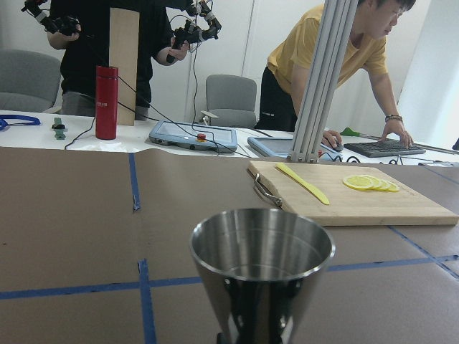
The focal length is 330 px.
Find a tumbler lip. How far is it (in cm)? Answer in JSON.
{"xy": [298, 276], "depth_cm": 17.0}
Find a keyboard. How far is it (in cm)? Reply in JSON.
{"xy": [384, 148], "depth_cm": 145.6}
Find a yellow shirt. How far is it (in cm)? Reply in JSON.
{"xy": [295, 49], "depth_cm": 158.2}
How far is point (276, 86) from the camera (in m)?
1.84
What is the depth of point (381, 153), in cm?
138.6
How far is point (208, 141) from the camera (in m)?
1.10
